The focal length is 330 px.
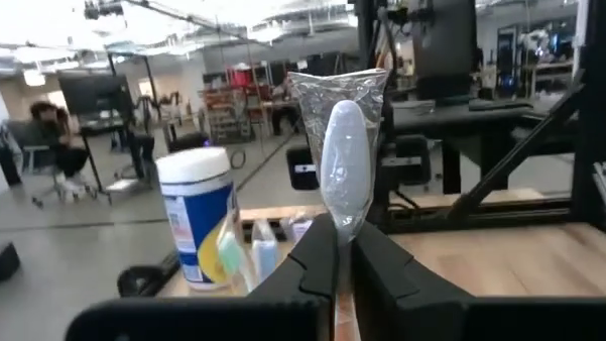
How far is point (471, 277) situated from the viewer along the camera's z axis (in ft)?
1.48

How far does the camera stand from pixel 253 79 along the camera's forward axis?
4.83 m

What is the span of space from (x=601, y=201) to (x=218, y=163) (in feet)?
1.94

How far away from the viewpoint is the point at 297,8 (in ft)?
15.16

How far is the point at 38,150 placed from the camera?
3.46 meters

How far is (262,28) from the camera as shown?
4.70m

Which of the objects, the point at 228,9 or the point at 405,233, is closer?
the point at 405,233

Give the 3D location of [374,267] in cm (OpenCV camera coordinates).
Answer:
(1.6, 2.1, 7.0)

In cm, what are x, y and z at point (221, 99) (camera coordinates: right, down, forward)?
(-120.4, -104.9, 485.2)

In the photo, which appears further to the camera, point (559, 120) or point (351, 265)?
point (559, 120)

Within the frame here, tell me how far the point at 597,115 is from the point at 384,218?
0.36m

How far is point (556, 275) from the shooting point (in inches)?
16.86

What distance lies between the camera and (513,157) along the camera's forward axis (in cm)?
52.5

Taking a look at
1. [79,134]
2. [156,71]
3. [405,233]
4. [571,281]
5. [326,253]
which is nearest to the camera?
[326,253]

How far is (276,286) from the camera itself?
0.202 ft

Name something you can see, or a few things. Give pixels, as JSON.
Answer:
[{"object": "plastic-wrapped toothbrush", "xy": [345, 159]}]

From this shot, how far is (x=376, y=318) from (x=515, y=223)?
0.61 metres

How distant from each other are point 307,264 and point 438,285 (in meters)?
0.03
